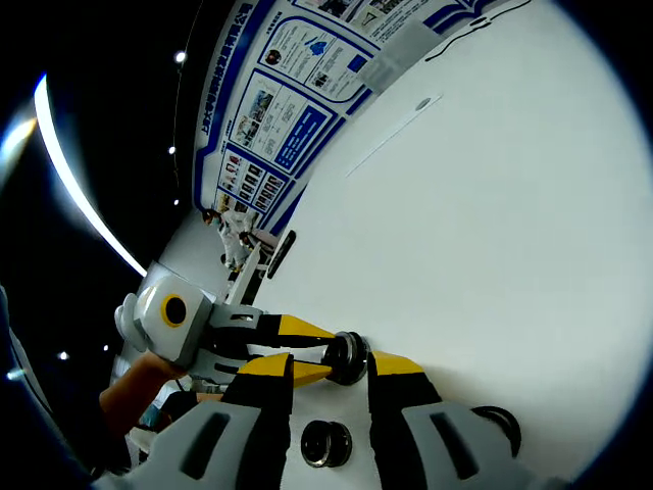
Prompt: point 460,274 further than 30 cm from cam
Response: no

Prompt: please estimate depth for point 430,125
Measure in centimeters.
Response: roughly 24.8 cm

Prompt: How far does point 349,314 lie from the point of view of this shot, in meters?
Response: roughly 0.204 m

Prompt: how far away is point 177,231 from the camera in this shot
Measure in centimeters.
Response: roughly 359.6 cm

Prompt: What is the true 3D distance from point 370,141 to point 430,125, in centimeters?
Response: roughly 23.2 cm

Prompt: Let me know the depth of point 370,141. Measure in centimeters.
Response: roughly 46.0 cm

